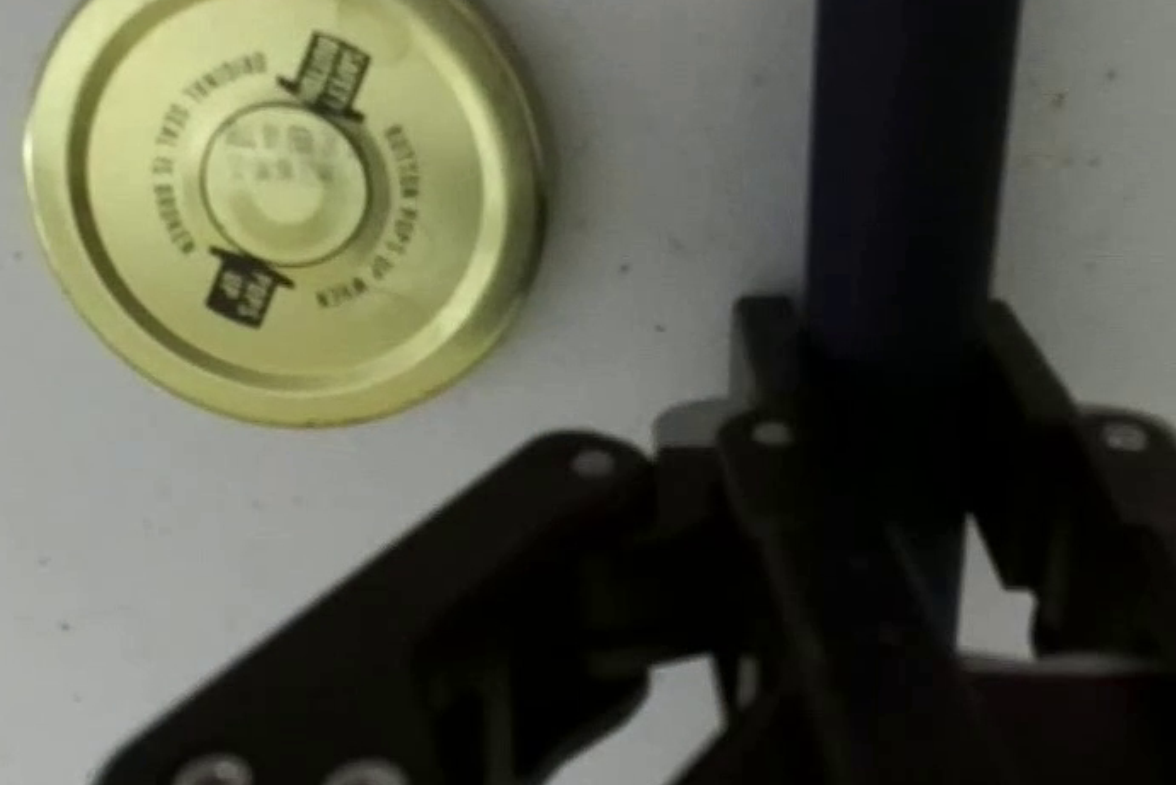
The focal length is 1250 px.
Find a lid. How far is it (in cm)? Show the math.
Position in the image: (286, 188)
Opposite edges: (26, 174), (542, 174)
Apparent span = 542 - 26 = 516 px
Physical span ≈ 6.5 cm
Distance from the camera = focal length · physical span / apparent span = 1250 · 6.5 / 516 = 15.7 cm
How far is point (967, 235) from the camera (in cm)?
14.5
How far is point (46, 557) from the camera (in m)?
0.182
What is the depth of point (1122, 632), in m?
0.116
